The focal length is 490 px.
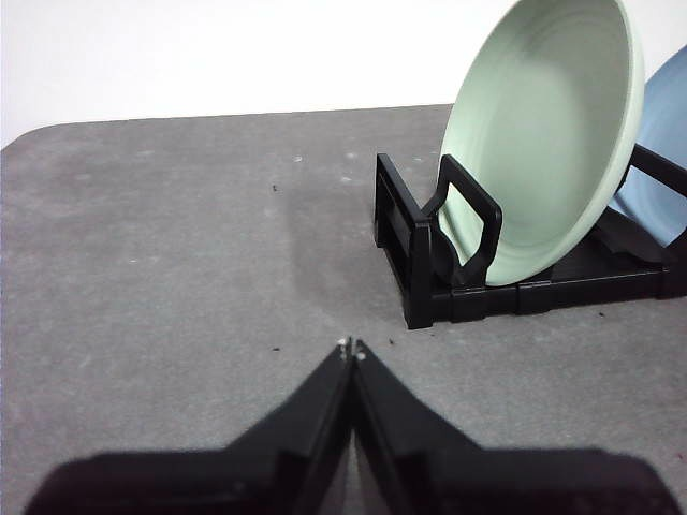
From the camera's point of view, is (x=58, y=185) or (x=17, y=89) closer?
(x=58, y=185)

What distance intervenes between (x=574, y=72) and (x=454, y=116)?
0.380 feet

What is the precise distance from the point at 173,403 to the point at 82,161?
16.44 inches

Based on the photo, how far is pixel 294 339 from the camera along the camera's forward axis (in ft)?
1.021

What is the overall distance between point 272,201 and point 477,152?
7.85 inches

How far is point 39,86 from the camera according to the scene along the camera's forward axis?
0.673m

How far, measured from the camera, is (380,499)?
87 millimetres

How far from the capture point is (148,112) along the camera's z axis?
710 mm

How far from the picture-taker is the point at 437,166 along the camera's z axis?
55.3 centimetres

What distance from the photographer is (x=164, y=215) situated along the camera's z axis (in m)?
0.454

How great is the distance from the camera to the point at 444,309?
323 millimetres

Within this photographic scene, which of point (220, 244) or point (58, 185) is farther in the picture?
point (58, 185)

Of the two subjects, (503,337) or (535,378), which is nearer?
(535,378)

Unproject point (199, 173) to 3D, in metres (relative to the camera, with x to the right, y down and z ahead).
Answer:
(-0.169, -0.094, 0.539)

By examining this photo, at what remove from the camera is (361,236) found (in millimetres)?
422

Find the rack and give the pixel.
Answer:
(429,269)

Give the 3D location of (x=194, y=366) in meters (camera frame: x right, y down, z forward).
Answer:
(-0.094, 0.064, 0.291)

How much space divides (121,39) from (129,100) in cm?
8.0

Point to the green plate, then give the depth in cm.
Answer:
[547, 134], 32.5 cm
